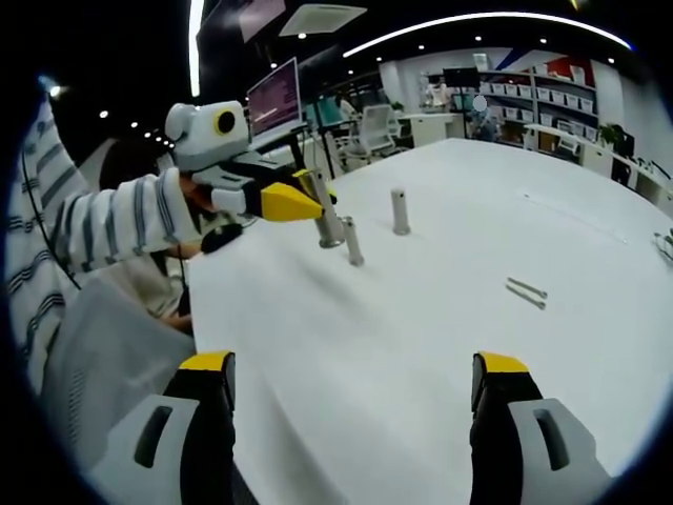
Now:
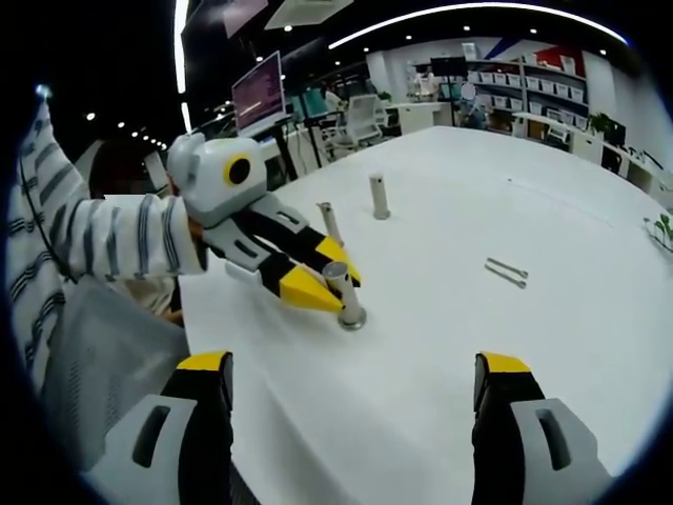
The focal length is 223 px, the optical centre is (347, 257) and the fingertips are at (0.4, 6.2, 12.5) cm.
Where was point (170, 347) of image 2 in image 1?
[177, 352]
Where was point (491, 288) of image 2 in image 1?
[511, 307]
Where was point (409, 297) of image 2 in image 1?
[429, 313]
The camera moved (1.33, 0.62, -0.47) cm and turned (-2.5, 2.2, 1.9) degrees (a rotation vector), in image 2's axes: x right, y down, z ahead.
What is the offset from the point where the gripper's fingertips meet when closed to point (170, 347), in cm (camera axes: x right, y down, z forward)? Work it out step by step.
Match in image 1: (177, 352)
Lens distortion: too large to triangulate
Depth ≈ 19.6 cm
Right of the camera ≈ -22.0 cm
Down from the camera ≈ 11.3 cm
From the fingertips = (right, down, depth) − fingertips = (-22.0, 11.3, 19.6) − (0.4, 6.2, 12.5) = (-22.4, 5.1, 7.1) cm
If I closed now, would that point be between the fingertips? no
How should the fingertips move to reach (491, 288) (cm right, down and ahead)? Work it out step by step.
Match in image 1: (511, 307)
Lens distortion: too large to triangulate
Depth ≈ 18.7 cm
Right of the camera ≈ 14.4 cm
Down from the camera ≈ 3.1 cm
From the fingertips = (right, down, depth) − fingertips = (14.4, 3.1, 18.7) − (0.4, 6.2, 12.5) = (14.0, -3.1, 6.2) cm
If I closed now, would that point be between the fingertips? no
